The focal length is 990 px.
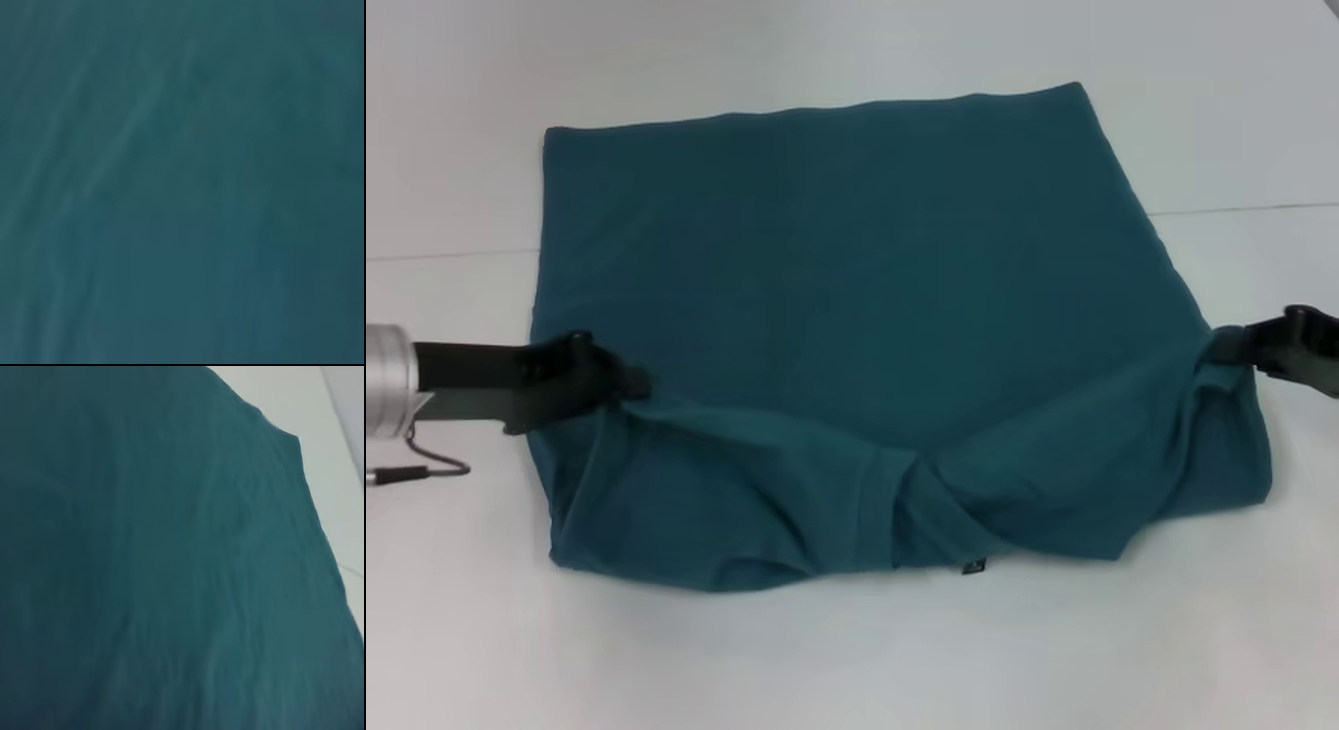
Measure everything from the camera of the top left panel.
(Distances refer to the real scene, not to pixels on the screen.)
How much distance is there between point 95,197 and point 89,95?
6.6 centimetres

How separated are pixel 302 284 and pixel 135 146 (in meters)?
0.130

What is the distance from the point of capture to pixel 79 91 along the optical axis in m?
0.504

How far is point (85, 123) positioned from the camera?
1.595 ft

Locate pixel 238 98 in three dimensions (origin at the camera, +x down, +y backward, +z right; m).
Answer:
(-0.035, -0.416, 0.024)

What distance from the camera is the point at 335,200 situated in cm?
35.5

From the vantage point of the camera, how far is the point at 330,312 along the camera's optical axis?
336 millimetres

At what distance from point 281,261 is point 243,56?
0.349 feet

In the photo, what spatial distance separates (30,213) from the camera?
485 mm

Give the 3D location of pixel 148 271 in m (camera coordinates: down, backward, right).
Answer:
(0.036, -0.406, -0.014)

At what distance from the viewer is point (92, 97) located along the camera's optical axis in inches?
19.42

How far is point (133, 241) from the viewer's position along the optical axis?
421 millimetres

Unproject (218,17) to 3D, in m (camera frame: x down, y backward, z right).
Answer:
(-0.075, -0.451, 0.017)

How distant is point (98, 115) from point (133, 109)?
24 mm

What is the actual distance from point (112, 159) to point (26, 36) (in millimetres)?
144

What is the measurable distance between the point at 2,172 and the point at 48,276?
0.090 meters

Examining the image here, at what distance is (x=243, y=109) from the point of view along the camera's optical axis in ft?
1.349

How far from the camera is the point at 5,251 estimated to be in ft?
1.588
